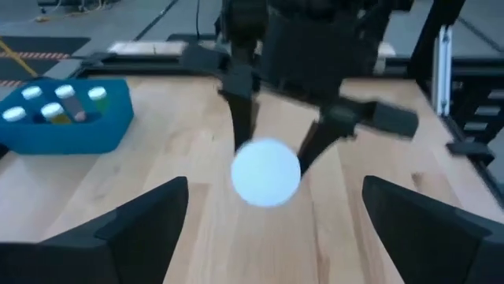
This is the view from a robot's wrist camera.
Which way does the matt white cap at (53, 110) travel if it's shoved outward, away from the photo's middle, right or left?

left

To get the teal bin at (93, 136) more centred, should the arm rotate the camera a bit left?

yes

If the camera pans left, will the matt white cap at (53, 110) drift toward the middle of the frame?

yes

